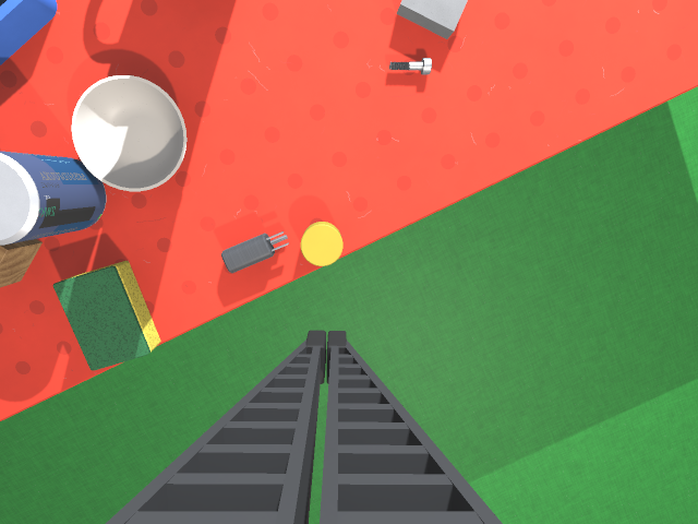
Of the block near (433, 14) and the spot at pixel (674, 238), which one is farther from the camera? The spot at pixel (674, 238)
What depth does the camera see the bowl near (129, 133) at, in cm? 41.8 centimeters
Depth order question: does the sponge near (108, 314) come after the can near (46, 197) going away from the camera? Yep
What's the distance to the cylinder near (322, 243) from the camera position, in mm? 421 millimeters
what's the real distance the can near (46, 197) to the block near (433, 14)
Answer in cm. 37.5 centimeters
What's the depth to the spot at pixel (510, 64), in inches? 16.9 inches
